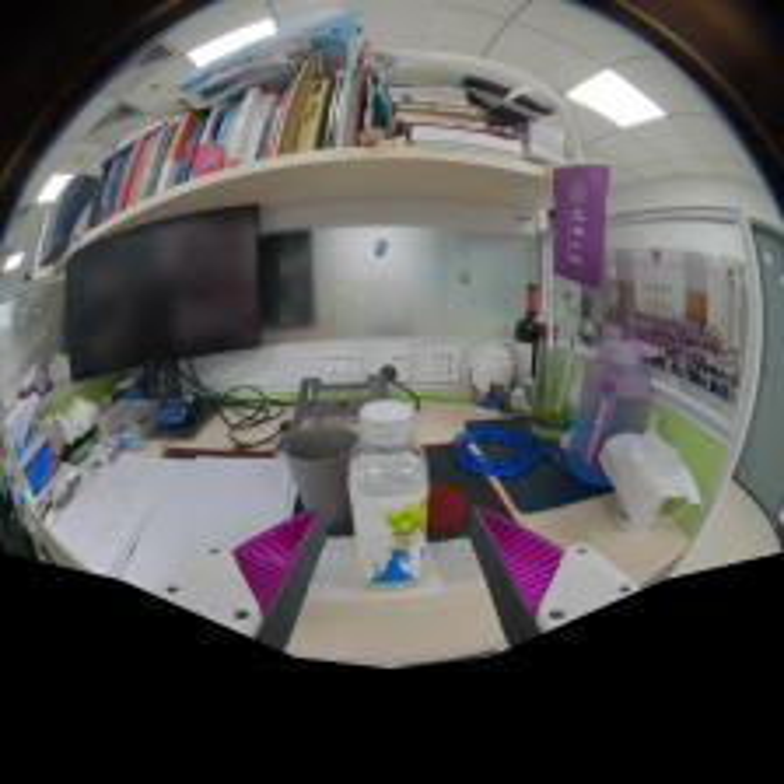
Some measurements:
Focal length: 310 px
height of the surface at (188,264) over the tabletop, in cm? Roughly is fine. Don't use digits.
thirty-five centimetres
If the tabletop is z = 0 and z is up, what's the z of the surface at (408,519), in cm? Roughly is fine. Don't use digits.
eleven centimetres
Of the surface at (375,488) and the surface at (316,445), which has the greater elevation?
the surface at (375,488)
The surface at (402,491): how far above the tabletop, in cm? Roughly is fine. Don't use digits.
thirteen centimetres
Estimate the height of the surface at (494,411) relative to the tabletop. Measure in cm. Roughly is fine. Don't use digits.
zero centimetres
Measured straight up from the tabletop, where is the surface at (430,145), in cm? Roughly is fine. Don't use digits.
forty-nine centimetres
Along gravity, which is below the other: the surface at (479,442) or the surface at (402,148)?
the surface at (479,442)
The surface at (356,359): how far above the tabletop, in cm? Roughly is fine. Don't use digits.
ten centimetres
